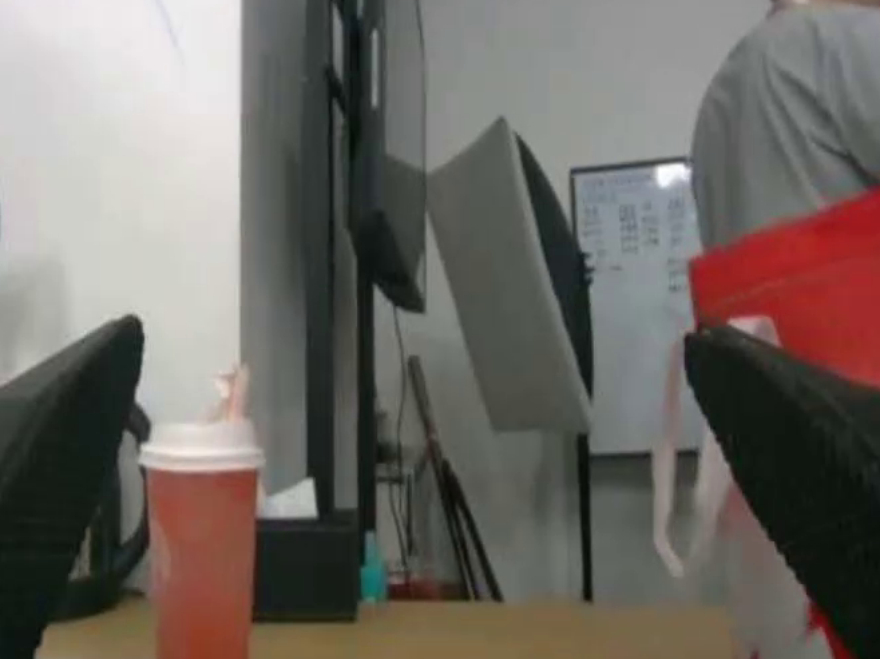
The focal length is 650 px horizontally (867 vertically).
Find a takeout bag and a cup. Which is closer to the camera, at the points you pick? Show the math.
Takeout bag: pixel (876, 289), depth ~ 33.5 cm
Cup: pixel (203, 467), depth ~ 42.4 cm
Compare the depths: 33.5 < 42.4
Answer: takeout bag
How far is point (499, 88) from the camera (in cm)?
314.0
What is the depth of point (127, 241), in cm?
99.1
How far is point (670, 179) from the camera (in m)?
2.62
